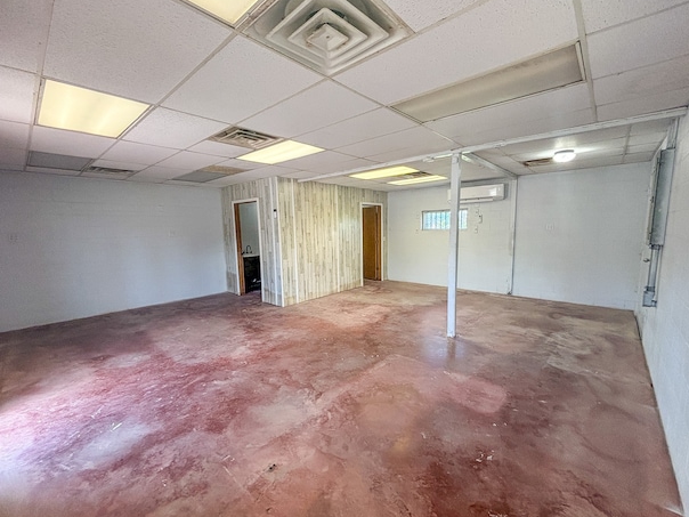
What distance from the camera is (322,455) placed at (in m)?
1.94

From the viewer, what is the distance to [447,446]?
1.99 metres

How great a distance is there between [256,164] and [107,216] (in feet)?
10.4

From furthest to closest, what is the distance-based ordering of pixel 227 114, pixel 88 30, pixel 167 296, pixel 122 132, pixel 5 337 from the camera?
1. pixel 167 296
2. pixel 5 337
3. pixel 122 132
4. pixel 227 114
5. pixel 88 30

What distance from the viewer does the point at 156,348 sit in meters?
3.82

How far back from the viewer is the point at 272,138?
3.35 meters

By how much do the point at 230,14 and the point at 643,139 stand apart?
4.59 meters

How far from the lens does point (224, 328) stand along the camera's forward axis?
14.9ft

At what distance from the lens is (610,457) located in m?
1.87

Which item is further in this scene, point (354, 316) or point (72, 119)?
point (354, 316)

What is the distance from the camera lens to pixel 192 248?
21.8ft

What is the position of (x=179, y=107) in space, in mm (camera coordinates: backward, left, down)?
(-2450, 1341, -1222)

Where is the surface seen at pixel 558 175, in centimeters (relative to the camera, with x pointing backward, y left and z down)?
(-548, -397, -153)

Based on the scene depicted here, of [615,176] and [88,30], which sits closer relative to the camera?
[88,30]

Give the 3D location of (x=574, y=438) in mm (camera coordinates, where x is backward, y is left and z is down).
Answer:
(-2044, -1618, 1270)

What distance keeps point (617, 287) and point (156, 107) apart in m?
6.94

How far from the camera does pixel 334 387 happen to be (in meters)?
2.78

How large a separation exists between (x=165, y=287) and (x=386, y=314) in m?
4.63

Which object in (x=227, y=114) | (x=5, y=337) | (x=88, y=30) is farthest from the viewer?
(x=5, y=337)

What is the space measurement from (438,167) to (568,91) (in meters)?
2.80

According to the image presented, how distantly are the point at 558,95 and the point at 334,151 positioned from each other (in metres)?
2.39

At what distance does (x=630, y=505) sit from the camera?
5.06 feet

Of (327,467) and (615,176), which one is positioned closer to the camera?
(327,467)
